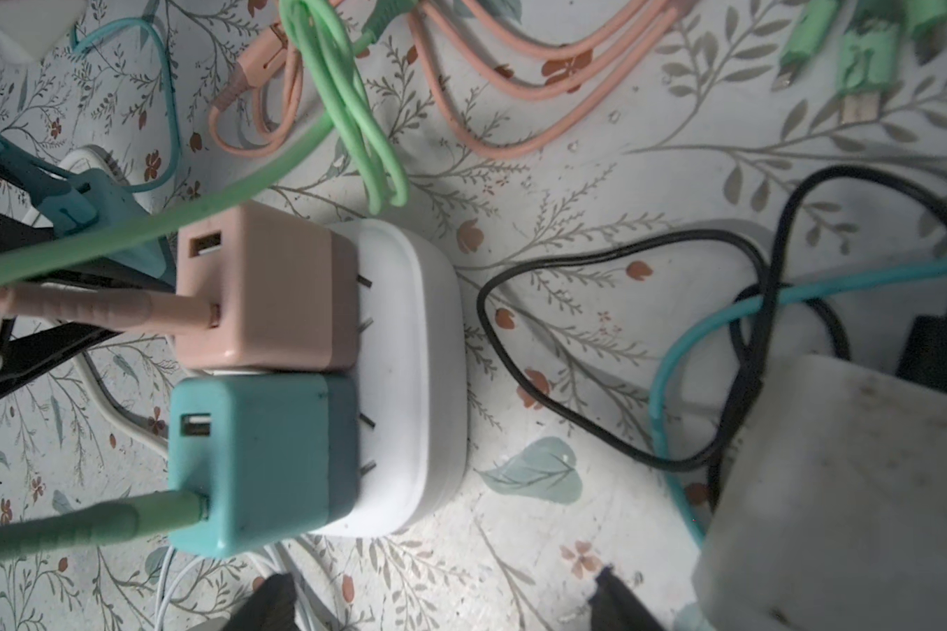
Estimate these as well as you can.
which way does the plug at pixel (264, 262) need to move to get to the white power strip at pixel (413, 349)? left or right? right
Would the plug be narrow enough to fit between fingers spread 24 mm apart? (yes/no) no
